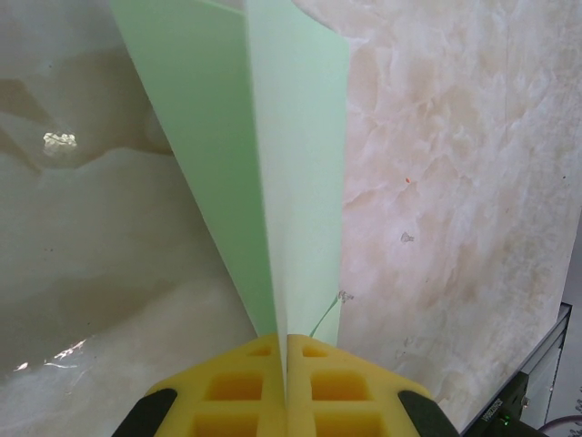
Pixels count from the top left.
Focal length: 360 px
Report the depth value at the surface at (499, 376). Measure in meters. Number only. 0.378
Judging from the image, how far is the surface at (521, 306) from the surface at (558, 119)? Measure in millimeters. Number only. 192
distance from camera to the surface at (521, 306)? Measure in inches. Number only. 14.9
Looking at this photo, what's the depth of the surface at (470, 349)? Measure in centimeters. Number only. 30.0
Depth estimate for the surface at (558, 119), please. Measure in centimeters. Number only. 33.1
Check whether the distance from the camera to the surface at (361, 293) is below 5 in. No
